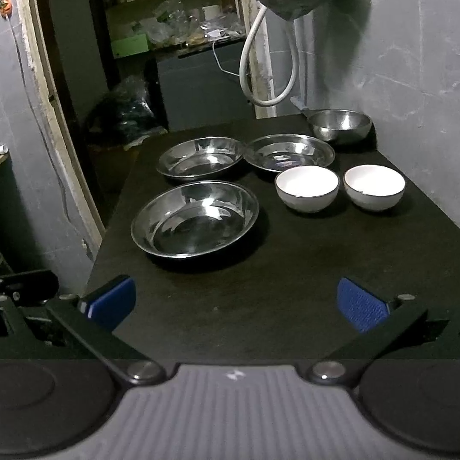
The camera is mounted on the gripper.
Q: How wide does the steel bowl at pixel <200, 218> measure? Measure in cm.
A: 17.1 centimetres.
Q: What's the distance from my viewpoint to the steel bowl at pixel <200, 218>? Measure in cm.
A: 44.3 centimetres.
